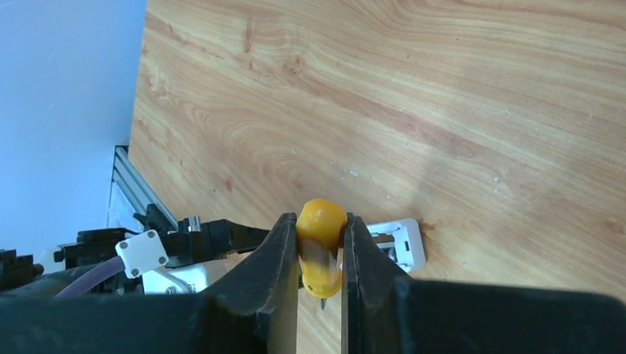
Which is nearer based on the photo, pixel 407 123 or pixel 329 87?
pixel 407 123

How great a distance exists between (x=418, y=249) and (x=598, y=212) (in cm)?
10.6

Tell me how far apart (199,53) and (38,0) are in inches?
11.78

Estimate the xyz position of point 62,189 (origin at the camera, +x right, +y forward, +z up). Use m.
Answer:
(-0.478, 0.734, -0.025)

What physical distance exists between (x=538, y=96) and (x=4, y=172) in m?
0.80

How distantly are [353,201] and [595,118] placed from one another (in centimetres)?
17.5

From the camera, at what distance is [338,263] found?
0.13 meters

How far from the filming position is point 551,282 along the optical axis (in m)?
0.21

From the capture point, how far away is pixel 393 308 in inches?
1.55

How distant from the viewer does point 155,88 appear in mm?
617

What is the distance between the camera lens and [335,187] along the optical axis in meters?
0.33

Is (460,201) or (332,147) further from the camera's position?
(332,147)

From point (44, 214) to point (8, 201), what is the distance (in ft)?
0.21

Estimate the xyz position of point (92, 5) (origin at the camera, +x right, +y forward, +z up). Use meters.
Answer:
(-0.359, 0.626, 0.280)

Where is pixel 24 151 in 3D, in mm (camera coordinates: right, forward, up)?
(-500, 667, 44)

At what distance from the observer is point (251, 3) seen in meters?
0.41

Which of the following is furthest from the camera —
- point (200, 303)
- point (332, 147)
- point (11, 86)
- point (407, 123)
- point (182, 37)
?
point (11, 86)

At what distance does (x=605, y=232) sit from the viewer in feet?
0.63

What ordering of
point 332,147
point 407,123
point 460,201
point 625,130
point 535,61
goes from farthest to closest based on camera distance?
point 332,147, point 407,123, point 460,201, point 535,61, point 625,130

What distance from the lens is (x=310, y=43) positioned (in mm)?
349

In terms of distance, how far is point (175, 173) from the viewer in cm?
57.1

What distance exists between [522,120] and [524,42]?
0.04m
